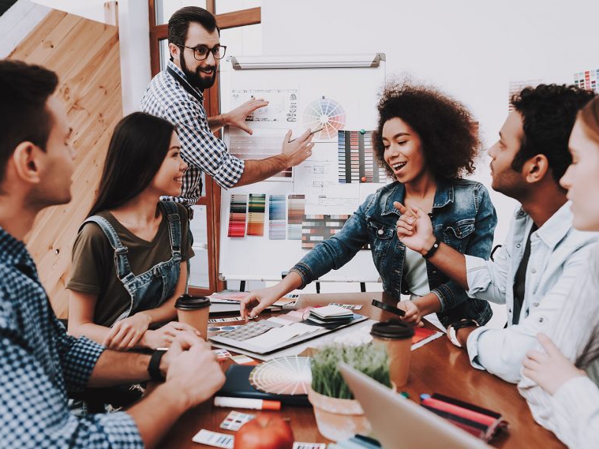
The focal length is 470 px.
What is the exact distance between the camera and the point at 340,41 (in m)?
3.08

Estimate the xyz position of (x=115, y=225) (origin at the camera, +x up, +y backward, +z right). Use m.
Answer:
(0.00, -1.52, -0.60)

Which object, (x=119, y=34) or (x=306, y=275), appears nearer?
(x=306, y=275)

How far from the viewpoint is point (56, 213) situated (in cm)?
368

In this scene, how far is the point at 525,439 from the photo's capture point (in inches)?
32.2

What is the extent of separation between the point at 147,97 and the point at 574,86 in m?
1.73

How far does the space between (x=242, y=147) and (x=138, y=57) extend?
2043 millimetres

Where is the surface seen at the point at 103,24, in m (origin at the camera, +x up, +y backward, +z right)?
(1.62, -3.75, -1.59)

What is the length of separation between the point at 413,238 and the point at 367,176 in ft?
2.47

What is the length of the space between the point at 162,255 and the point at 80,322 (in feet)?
1.14

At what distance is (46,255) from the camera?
3.66 metres

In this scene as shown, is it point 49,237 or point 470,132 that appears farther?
point 49,237

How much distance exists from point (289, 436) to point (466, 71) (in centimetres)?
269

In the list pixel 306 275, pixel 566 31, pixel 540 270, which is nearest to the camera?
pixel 540 270

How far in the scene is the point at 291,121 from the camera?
2457mm

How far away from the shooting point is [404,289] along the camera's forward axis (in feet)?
6.74

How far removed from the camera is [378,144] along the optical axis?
2282 mm

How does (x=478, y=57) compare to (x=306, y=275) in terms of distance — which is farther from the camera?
(x=478, y=57)

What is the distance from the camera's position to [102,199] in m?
1.56

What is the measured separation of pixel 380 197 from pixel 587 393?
1379 mm

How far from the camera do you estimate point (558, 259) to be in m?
1.17

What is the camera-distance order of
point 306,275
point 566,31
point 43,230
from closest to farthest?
point 306,275
point 566,31
point 43,230

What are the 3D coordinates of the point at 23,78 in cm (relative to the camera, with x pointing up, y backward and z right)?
(25, -79, -47)
